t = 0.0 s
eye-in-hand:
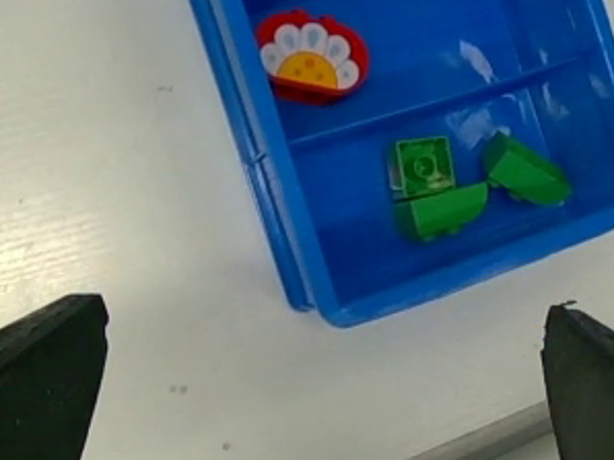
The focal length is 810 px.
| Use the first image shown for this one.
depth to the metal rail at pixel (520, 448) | 49 cm. |
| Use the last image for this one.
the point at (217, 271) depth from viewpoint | 44 cm. |
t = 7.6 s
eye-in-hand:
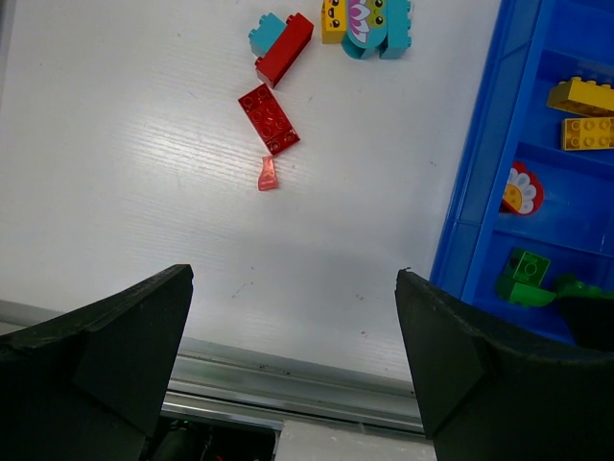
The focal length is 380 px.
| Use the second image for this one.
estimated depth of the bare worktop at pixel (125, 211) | 38 cm. |
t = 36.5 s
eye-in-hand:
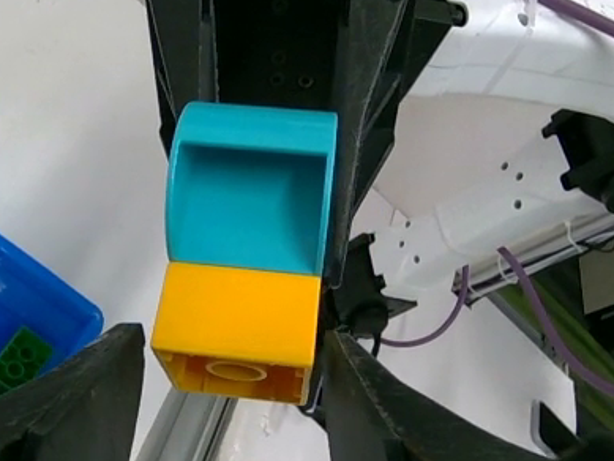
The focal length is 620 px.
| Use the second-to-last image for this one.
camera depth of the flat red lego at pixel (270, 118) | 36 cm. |
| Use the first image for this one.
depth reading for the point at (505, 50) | 49 cm. |
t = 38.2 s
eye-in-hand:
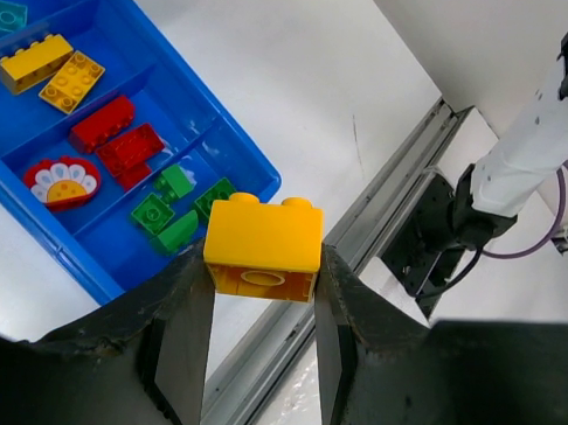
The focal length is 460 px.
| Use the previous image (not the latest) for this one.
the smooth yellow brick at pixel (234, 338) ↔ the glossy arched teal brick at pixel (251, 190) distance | 3 cm. |
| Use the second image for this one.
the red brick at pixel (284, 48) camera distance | 34 cm. |
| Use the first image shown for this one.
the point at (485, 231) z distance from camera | 47 cm. |
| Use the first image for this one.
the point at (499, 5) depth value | 49 cm. |
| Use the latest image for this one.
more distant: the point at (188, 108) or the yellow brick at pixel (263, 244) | The point at (188, 108). |
